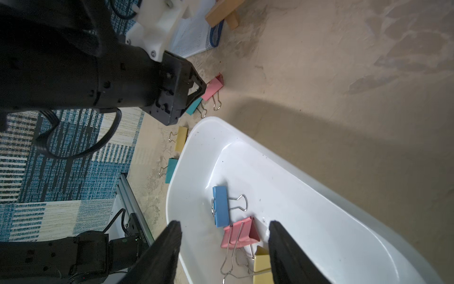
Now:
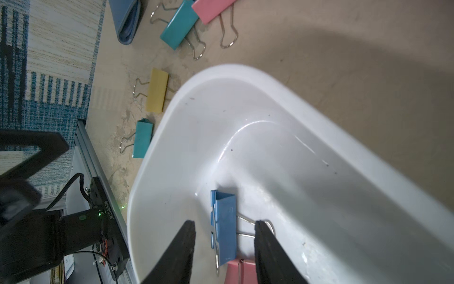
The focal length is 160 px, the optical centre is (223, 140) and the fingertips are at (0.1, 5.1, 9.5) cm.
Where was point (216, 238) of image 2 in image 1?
[216, 216]
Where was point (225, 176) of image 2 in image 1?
[219, 177]
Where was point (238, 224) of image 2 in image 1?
[229, 204]
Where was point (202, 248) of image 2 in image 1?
[209, 228]
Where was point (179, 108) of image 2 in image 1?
[192, 137]
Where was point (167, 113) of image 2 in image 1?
[186, 143]
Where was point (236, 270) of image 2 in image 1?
[228, 232]
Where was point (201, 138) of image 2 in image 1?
[204, 154]
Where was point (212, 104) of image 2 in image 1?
[207, 135]
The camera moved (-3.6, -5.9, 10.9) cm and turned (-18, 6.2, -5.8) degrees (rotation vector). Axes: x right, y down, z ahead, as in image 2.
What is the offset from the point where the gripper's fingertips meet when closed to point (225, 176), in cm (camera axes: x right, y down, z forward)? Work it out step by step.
Match in image 1: (219, 177)
Lens distortion: small
Without the rotation = (219, 177) rotated by (18, -6.2, 5.8) degrees = (201, 125)
Parallax in y = 125 − 176 = -51 px
Pixels from centre = 125 − 140 = -15 px
Depth = (focal length × move down − pixels from centre × move ahead) / parallax = (160 × (-5.9) − (-15) × 10.9) / (-51) = (-944 − (-163.5)) / (-51) = -780.5 / (-51) = 15.3 cm
Right of the camera ≈ 0.2 cm
Down from the camera ≈ 3.2 cm
Offset = (right, down, depth) − fingertips = (0.2, 3.2, 15.3) − (0.1, 5.1, 9.5) = (0.1, -1.9, 5.8) cm
If I closed now, would that point be between the fingertips? no
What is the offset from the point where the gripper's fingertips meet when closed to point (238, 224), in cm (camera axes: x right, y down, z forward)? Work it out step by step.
Match in image 1: (229, 204)
Lens distortion: small
Without the rotation = (229, 204) rotated by (18, -6.2, 5.8) degrees = (208, 150)
Parallax in y = 150 − 224 = -74 px
Pixels from centre = 150 − 140 = 10 px
Depth = (focal length × move down − pixels from centre × move ahead) / parallax = (160 × (-5.9) − 10 × 10.9) / (-74) = (-944 − 109) / (-74) = -1053 / (-74) = 14.2 cm
Right of the camera ≈ 1.3 cm
Down from the camera ≈ 7.0 cm
Offset = (right, down, depth) − fingertips = (1.3, 7.0, 14.2) − (0.1, 5.1, 9.5) = (1.2, 1.9, 4.7) cm
If I closed now, would that point be between the fingertips? no
